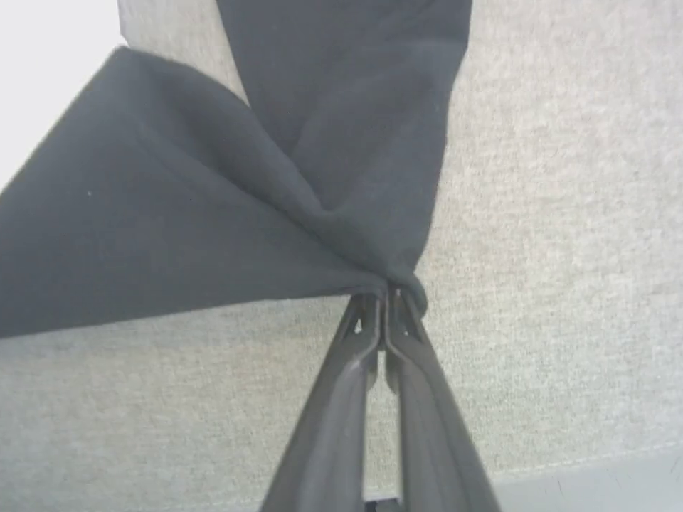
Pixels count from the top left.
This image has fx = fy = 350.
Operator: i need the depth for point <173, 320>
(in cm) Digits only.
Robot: 14.1
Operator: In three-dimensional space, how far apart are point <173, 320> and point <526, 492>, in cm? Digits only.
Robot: 15.5
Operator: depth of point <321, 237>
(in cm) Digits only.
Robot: 13.2
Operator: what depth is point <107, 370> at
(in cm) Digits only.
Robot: 14.2
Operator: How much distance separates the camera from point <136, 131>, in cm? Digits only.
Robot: 13.9
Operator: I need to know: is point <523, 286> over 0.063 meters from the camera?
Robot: Yes.
